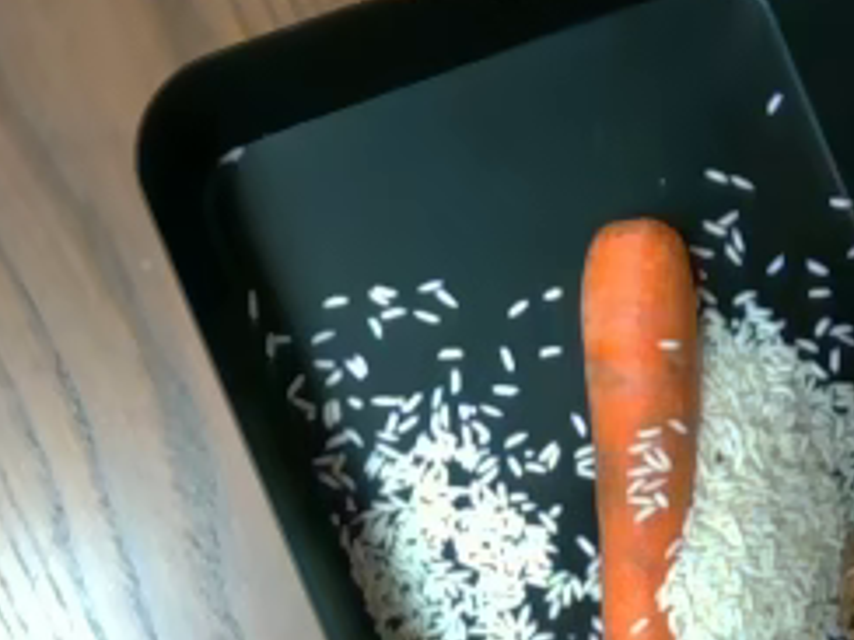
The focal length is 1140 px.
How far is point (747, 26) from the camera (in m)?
0.32
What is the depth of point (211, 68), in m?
0.27
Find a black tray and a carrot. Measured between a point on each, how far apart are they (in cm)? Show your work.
Black tray: at (516, 106), depth ≈ 30.9 cm
Carrot: at (642, 299), depth ≈ 28.7 cm
Gap in the image plane ≈ 6.3 cm
Depth gap = 30.9 − 28.7 = 2.2 cm
Straight-line distance = √(gap in the image plane² + depth gap²) = √(6.3² + 2.2²) = 6.7 cm
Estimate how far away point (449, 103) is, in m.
0.31
